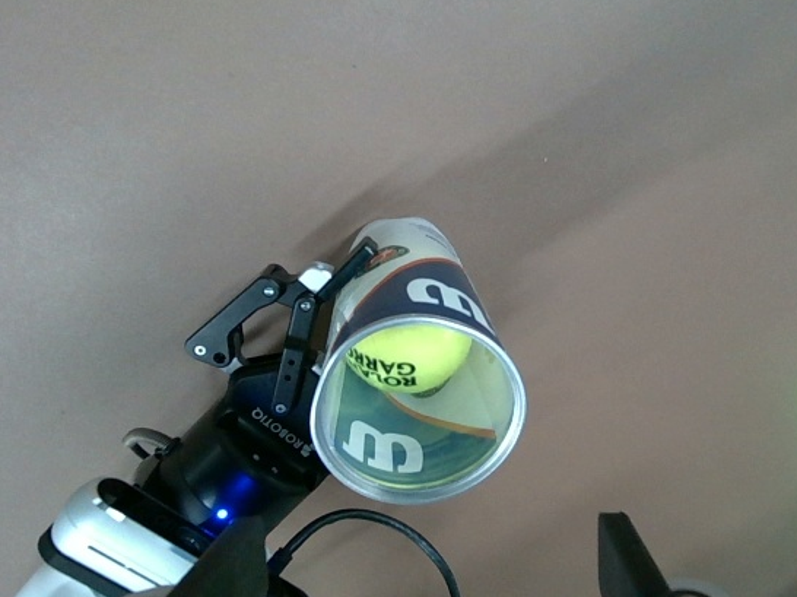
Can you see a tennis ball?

yes

